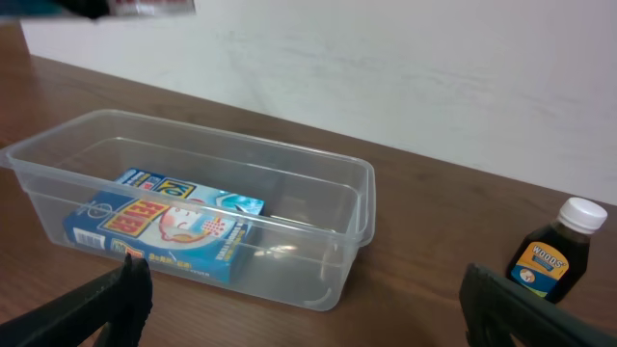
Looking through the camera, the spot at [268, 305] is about twenty-eight centimetres away.
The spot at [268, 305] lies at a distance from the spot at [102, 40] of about seventy-seven centimetres.
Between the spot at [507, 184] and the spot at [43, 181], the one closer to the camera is the spot at [43, 181].
